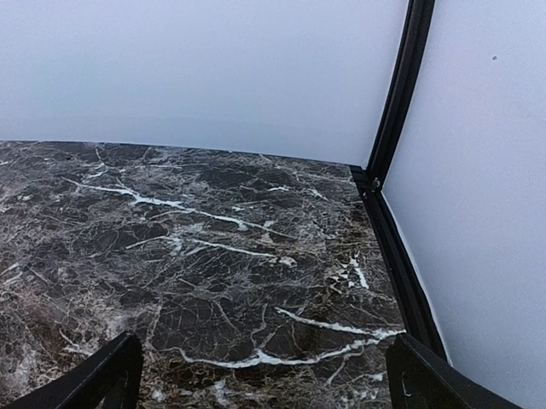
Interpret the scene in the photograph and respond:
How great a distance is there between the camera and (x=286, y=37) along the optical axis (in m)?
0.379

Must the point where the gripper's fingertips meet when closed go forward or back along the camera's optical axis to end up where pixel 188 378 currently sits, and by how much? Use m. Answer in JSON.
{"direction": "forward", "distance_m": 0.081}

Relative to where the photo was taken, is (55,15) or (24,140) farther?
(24,140)

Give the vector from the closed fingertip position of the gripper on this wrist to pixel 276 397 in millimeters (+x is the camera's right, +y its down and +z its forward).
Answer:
(8, 80, 77)

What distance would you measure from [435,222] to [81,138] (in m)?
0.593

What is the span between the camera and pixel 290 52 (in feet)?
1.287

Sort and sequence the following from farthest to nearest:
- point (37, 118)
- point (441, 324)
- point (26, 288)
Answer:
point (37, 118), point (441, 324), point (26, 288)

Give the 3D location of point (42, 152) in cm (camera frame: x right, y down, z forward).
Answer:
(-38.6, -9.1, 40.0)

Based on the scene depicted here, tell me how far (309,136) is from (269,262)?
0.874ft

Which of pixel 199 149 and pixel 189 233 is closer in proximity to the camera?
pixel 189 233

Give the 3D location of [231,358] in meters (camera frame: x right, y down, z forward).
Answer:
(-0.024, 0.111, 0.192)

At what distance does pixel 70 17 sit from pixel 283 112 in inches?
15.94

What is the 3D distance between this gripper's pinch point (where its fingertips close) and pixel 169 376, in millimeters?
124

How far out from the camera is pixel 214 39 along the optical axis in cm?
38.1

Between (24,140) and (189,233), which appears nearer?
(189,233)

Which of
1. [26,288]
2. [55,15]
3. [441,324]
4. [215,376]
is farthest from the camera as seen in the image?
[55,15]

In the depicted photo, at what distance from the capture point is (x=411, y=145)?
391mm

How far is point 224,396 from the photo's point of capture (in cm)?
16.7

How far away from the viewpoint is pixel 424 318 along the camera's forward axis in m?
0.251

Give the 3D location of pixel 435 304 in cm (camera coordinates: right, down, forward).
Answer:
(19.0, 11.1, 27.6)

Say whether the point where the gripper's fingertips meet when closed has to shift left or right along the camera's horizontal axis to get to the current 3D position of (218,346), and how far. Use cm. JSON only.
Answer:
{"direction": "left", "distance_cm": 3.5}

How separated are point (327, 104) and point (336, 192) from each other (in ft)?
0.500

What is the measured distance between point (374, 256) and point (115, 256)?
264 mm

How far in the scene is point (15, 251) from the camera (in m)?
0.232

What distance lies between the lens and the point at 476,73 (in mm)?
239

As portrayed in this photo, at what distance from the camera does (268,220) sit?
32.3cm

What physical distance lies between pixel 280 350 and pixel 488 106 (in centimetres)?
29.9
